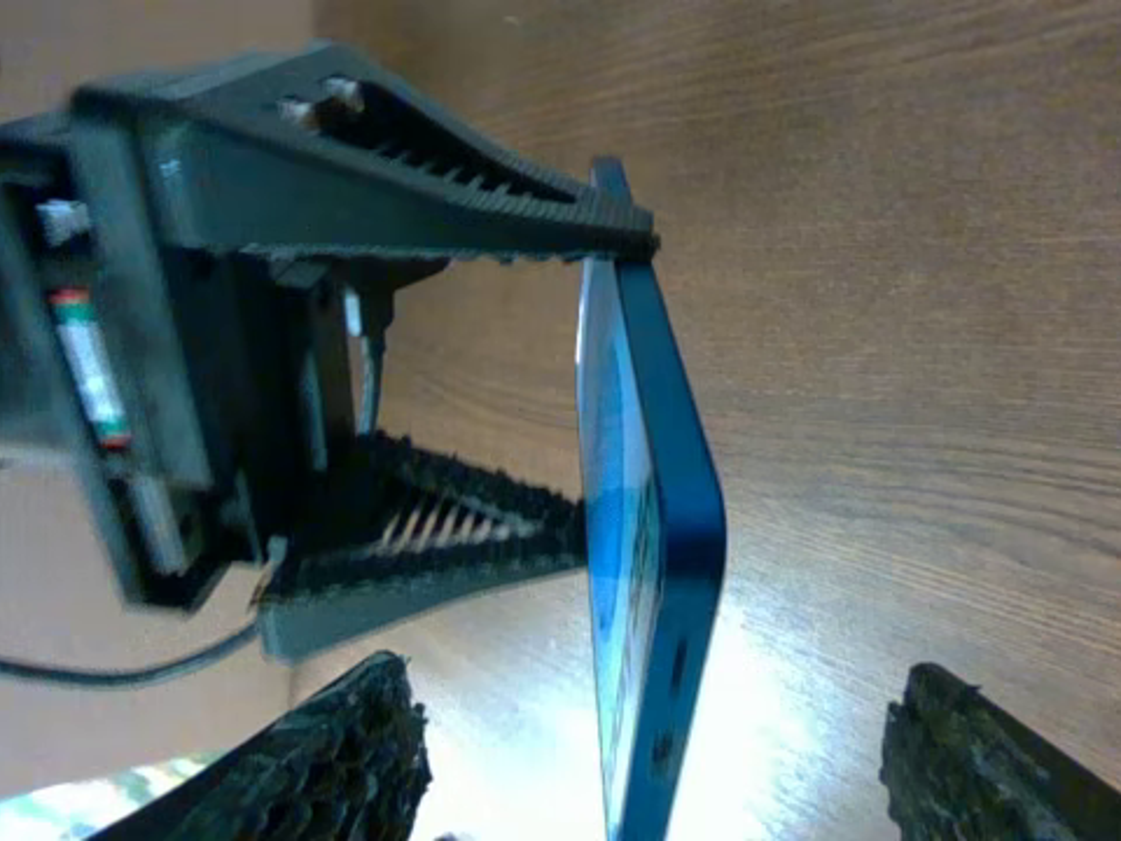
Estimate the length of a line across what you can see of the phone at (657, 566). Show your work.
Actual size ≈ 8.6 cm
Edge pixels: (639, 261), (672, 795)
Size in the image = √((672 - 639)² + (795 - 261)²) = 535 px
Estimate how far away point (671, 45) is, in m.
0.385
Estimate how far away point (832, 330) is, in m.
0.313
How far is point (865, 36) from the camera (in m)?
0.302
